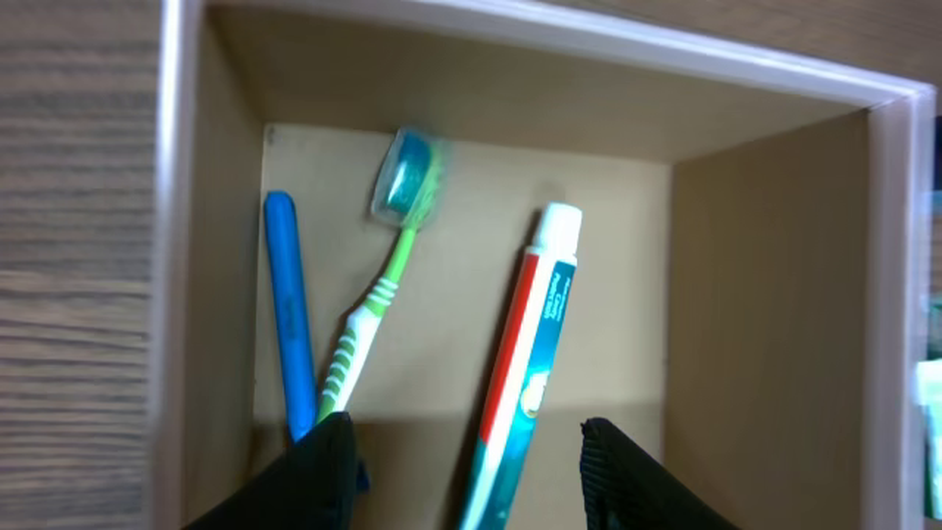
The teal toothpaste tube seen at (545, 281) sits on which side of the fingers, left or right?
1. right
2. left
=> 1
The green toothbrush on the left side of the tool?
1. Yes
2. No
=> 1
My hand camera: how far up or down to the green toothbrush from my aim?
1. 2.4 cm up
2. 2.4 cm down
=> 1
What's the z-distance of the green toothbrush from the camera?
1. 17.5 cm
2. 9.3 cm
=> 1
